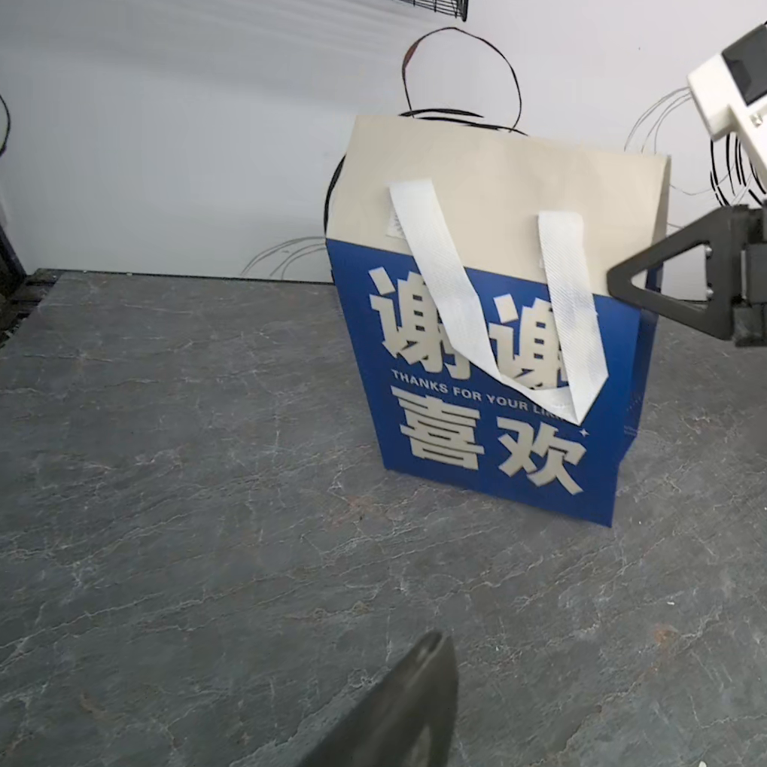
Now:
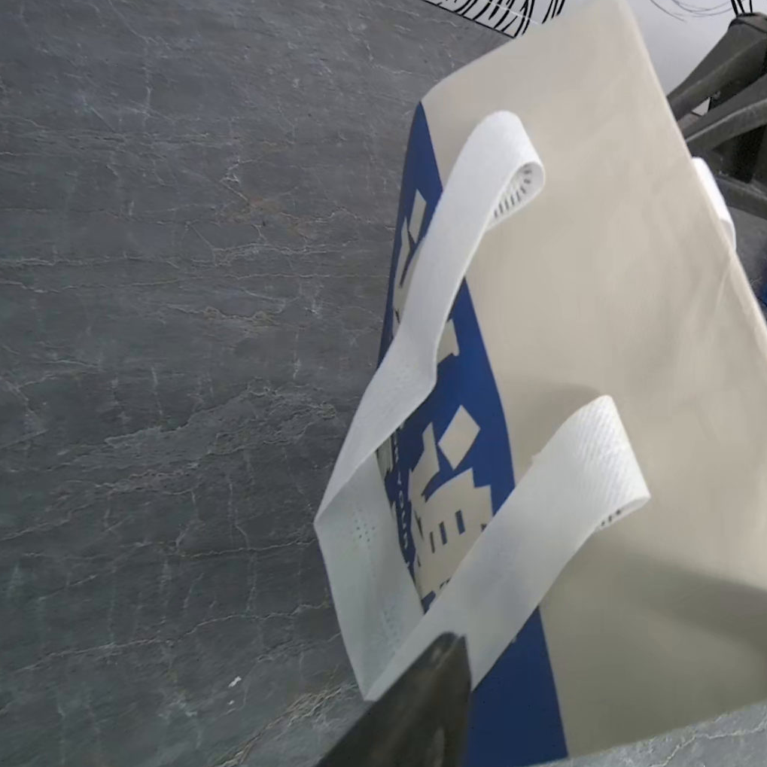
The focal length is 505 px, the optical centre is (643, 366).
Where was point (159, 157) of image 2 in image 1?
[283, 484]
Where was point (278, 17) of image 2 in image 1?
hidden
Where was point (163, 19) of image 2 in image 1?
[289, 374]
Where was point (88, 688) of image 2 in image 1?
out of view
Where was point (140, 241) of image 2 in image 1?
[266, 562]
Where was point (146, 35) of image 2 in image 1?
[277, 389]
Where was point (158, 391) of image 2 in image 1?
[275, 703]
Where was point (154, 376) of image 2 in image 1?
[272, 689]
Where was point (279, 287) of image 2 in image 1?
[373, 574]
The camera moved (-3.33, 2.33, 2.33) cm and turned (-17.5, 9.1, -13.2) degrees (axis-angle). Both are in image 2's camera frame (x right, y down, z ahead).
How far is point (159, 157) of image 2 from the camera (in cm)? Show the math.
Match in image 1: (283, 484)
Lens distortion: small, but non-square pixels can throw off triangulation
Estimated depth ≈ 31.3 cm
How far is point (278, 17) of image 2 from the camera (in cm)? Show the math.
Match in image 1: hidden, so can't triangulate
Estimated depth ≈ 40.7 cm
